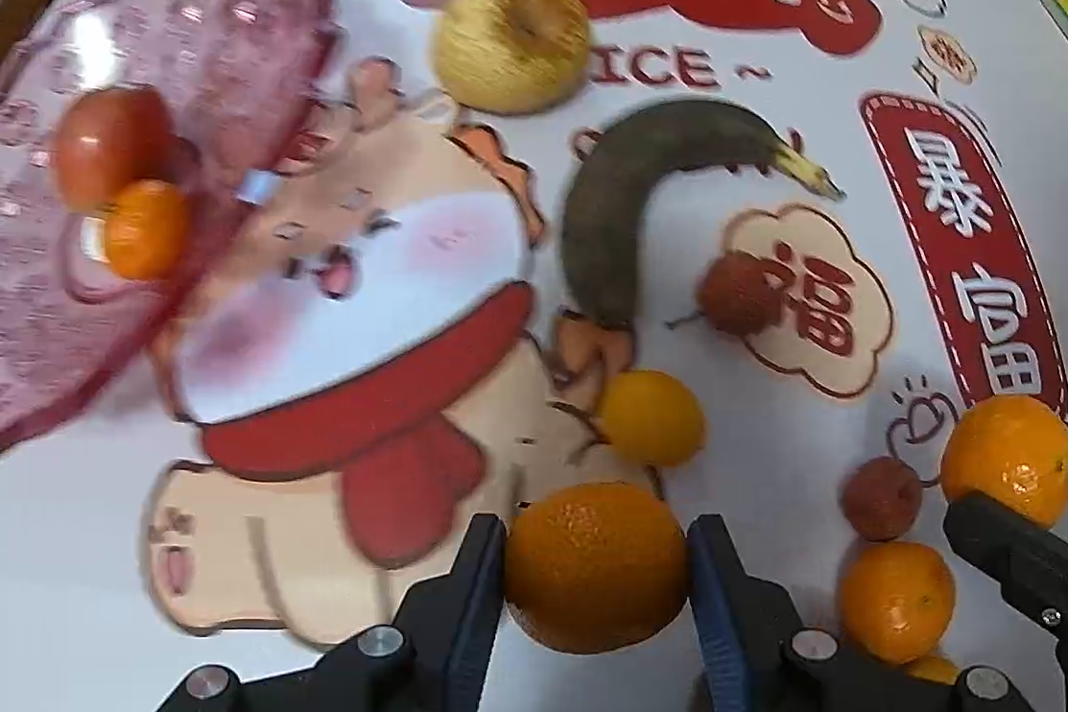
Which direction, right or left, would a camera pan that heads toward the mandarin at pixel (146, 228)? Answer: Left
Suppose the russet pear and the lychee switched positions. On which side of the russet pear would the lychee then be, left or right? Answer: Left
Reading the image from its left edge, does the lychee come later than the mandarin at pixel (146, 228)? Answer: Yes
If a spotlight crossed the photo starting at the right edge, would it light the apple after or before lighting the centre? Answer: After
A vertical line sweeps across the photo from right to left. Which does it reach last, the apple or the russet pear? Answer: The apple
